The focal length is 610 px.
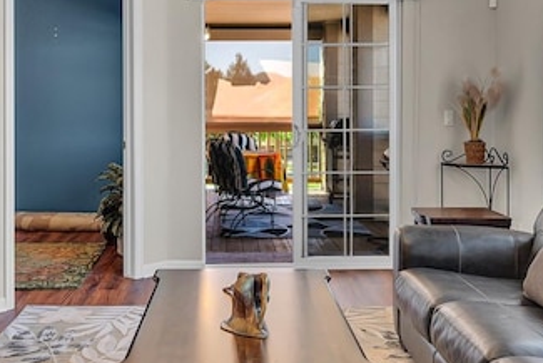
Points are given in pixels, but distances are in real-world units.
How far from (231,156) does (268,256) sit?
120cm

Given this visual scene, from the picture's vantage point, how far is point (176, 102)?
15.4ft

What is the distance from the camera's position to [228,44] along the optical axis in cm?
908

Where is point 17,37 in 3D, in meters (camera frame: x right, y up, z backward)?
(-2.63, 1.48, -5.98)

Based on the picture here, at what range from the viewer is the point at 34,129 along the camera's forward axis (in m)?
6.11

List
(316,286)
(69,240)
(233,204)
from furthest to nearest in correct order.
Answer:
(233,204) → (69,240) → (316,286)

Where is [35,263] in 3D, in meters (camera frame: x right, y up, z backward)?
(-1.92, -0.66, -4.90)

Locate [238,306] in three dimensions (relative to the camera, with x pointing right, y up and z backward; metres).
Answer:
(-0.12, -0.43, -2.16)

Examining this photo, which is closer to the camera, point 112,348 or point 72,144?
point 112,348

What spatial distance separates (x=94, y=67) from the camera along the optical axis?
6.05 meters

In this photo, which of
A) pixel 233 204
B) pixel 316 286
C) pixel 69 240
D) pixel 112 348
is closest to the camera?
pixel 316 286

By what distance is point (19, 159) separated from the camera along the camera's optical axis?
6.16m

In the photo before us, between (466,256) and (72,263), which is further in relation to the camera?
(72,263)

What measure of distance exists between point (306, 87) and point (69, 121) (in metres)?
2.72

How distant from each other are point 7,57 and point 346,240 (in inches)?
114

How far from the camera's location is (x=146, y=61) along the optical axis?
4477 millimetres

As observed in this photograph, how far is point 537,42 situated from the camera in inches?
163

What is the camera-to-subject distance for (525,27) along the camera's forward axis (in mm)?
4316

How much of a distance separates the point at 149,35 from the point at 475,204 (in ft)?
9.39

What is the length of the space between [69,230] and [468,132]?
12.4 ft

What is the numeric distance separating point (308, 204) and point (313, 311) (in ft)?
8.42

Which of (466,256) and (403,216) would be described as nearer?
(466,256)

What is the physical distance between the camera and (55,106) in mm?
6088
